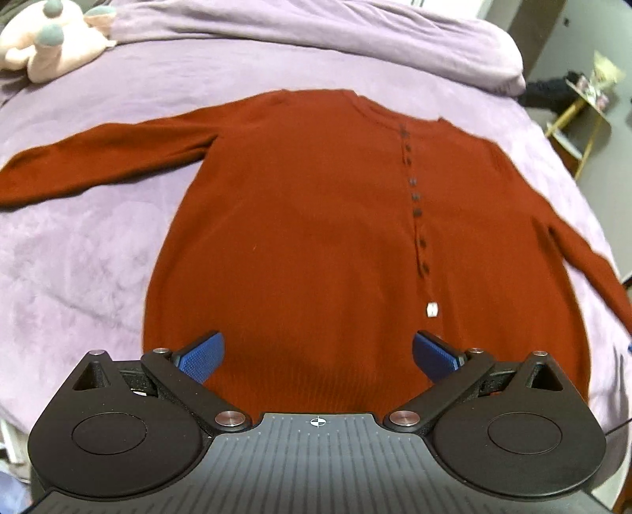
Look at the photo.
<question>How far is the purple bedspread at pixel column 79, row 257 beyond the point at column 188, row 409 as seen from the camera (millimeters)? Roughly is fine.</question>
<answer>154 mm</answer>
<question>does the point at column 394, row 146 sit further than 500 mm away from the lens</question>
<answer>no</answer>
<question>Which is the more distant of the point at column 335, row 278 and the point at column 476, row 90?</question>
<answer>the point at column 476, row 90</answer>
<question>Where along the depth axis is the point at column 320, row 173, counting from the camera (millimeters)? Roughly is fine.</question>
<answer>315 mm</answer>
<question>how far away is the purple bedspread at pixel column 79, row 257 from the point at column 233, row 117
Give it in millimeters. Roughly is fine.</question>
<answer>271 mm</answer>
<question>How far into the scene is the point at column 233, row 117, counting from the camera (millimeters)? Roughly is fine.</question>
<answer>366 mm</answer>
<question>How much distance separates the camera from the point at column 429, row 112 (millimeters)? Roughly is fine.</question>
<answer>511 mm</answer>
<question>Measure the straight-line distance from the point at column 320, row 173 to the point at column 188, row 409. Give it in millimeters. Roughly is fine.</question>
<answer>287 mm</answer>
